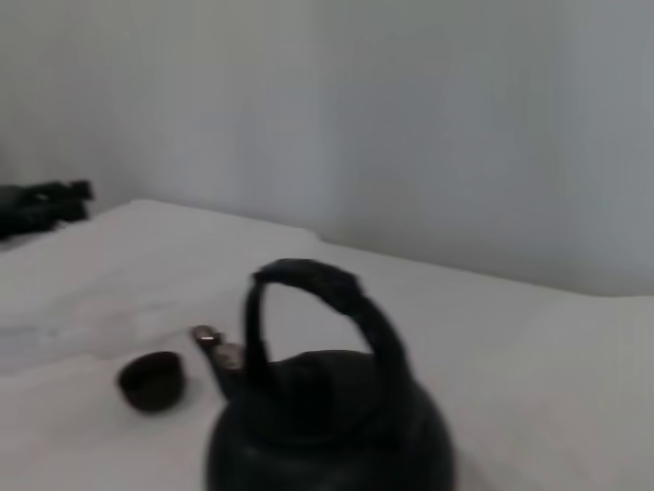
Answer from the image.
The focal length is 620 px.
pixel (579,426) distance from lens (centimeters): 41.0
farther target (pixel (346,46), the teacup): pixel (346,46)
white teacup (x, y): No white teacup in view.
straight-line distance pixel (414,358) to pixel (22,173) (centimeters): 120.3
